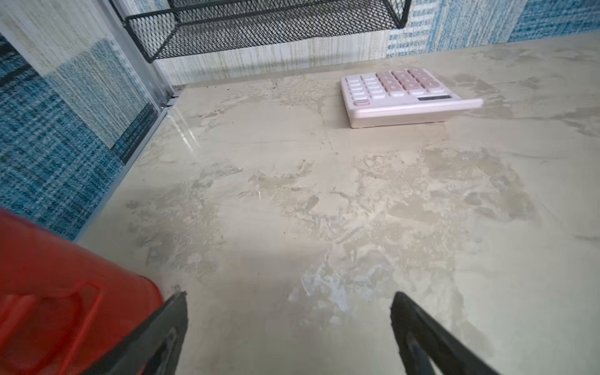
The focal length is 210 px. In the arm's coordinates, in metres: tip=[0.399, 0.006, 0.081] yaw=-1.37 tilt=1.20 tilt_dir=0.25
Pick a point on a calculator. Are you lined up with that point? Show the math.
Calculator: pixel (401, 97)
Spot straight below the gripper: (302, 327)
Error right in the image ≈ 0.124 m
Error up in the image ≈ 0.204 m
Image right, in the arm's axes = (cos(yaw), sin(yaw)) = (cos(-1.37), sin(-1.37)) = (0.199, -0.980)
Image up, in the arm's axes = (-sin(yaw), cos(yaw)) = (0.980, 0.199)
Move = error right × image right + error up × image up = 0.124 × (0.199, -0.980) + 0.204 × (0.980, 0.199) = (0.225, -0.081) m
Target = tip + move = (0.399, 0.006) + (0.225, -0.081) = (0.624, -0.075) m
Length of the move = √(0.225² + (-0.081)²) = 0.239 m
Lined up (within 0.02 m)? 0.239 ≥ 0.02, so no
